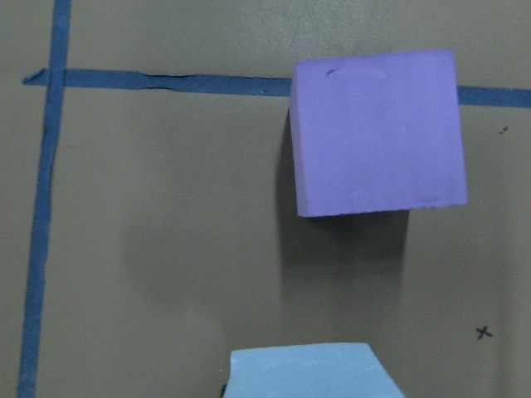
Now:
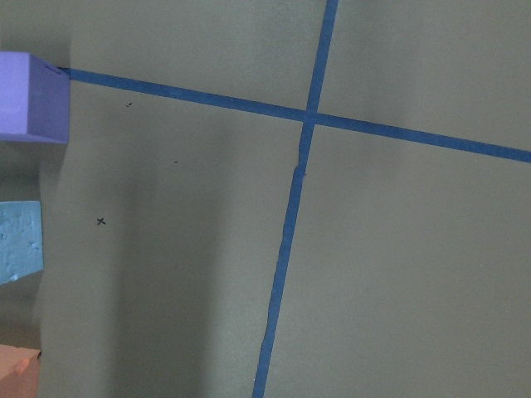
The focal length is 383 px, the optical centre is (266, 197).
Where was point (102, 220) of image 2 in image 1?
[485, 331]
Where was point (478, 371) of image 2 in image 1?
out of view
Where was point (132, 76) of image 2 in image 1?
[501, 83]
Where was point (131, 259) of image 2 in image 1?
out of view
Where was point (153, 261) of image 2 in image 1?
out of view
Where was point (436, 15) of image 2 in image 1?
out of view
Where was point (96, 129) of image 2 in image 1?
hidden
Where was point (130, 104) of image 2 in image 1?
[505, 128]
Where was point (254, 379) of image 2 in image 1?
out of view
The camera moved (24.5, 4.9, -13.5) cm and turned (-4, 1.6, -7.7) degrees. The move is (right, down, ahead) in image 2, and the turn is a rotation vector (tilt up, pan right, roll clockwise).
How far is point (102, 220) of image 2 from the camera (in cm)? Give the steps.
Match in image 1: (485, 331)
Lens distortion: small
Corrected for the turn = (485, 331) rotated by (4, -1.6, 7.7) degrees = (449, 326)
Shift in x = 449 - 102 = 347 px
Pixels from centre = 449 - 266 = 183 px
Depth = (focal length · move right - pixels from centre · move ahead) / shift = (383 · 24.5 - 183 · (-13.5)) / 347 = (9383.5 - (-2470.5)) / 347 = 11854 / 347 = 34.2 cm
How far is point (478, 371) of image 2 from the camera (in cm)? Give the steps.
Match in image 1: out of view, so can't triangulate
Depth by eye ≈ 35.0 cm
